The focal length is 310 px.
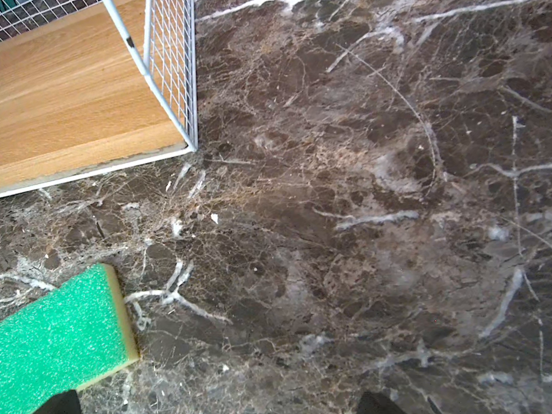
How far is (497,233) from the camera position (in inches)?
7.91

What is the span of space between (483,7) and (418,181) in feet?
0.435

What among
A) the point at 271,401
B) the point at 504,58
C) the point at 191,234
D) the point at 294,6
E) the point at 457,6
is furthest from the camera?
the point at 294,6

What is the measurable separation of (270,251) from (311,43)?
0.166 metres

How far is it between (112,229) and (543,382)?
276 mm

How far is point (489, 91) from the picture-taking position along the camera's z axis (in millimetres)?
235

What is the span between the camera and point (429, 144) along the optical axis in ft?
0.742

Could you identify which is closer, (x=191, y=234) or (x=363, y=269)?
(x=363, y=269)

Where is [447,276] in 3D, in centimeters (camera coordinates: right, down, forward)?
(9.5, 3.8, 19.5)

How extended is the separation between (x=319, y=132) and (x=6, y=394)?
28.3 cm

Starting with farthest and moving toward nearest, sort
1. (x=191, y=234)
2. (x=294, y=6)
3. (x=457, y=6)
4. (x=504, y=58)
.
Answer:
(x=294, y=6) > (x=457, y=6) > (x=504, y=58) > (x=191, y=234)

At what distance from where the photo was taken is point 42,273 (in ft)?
0.732

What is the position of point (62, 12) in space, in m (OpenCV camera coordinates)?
(-0.255, -0.218, 0.343)

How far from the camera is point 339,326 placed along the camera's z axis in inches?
7.45

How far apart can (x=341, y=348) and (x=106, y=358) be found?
0.148 m

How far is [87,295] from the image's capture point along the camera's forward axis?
0.629 feet

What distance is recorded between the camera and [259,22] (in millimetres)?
288

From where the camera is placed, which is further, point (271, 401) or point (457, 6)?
point (457, 6)

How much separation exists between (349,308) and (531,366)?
0.087 meters

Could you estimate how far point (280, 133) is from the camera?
0.244 metres

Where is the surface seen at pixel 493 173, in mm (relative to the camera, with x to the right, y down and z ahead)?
(126, -17, 214)

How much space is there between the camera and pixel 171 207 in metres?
0.232

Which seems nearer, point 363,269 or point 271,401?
point 271,401
